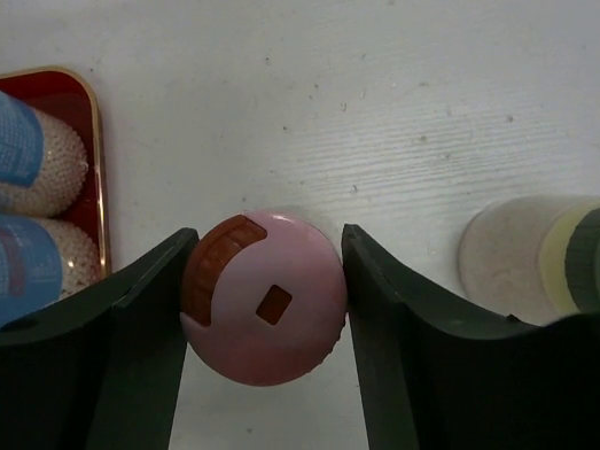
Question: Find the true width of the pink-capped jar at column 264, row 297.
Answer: The true width of the pink-capped jar at column 264, row 297 is 4.3 centimeters.

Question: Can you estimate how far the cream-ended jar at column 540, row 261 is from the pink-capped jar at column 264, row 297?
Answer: Straight-line distance, the pink-capped jar at column 264, row 297 to the cream-ended jar at column 540, row 261: 9.5 centimeters.

